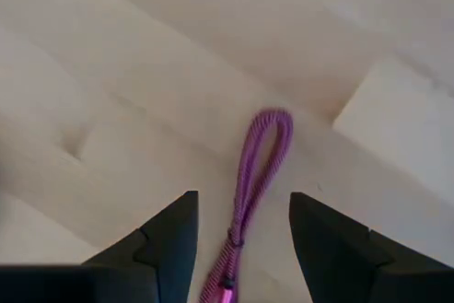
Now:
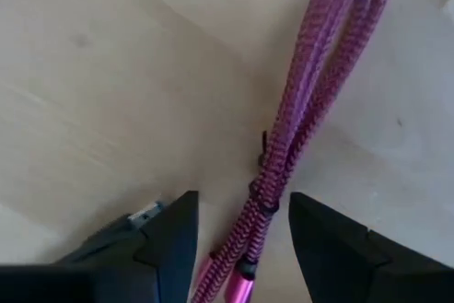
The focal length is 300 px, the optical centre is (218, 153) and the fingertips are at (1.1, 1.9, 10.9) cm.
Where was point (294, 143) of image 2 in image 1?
[248, 207]
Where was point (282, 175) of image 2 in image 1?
[242, 224]
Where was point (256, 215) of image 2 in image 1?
[231, 248]
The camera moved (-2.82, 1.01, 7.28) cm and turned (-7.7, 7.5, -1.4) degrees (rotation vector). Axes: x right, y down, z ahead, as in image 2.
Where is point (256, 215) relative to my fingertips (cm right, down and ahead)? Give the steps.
In image 1: (231, 248)
Lens distortion: small
Corrected for the turn = (231, 248) rotated by (7.7, -7.5, 1.4) degrees = (190, 205)
Shift in x = 190 - 256 = -66 px
Pixels from centre = 190 - 218 = -28 px
Depth = (focal length * move right - pixels from centre * move ahead) / shift = (300 * (-2.82) - (-28) * 7.28) / (-66) = (-846 - (-203.84)) / (-66) = -642.16 / (-66) = 9.7 cm
Right of the camera = (x - centre x) * depth / focal length = (256 - 218) * 9.7 / 300 = 1.2 cm
Down from the camera = (y - centre y) * depth / focal length = (215 - 153) * 9.7 / 300 = 2.0 cm
Offset = (right, down, depth) - fingertips = (1.2, 2.0, 9.7) - (1.1, 1.9, 10.9) = (0.1, 0.1, -1.2) cm
Between the fingers? yes
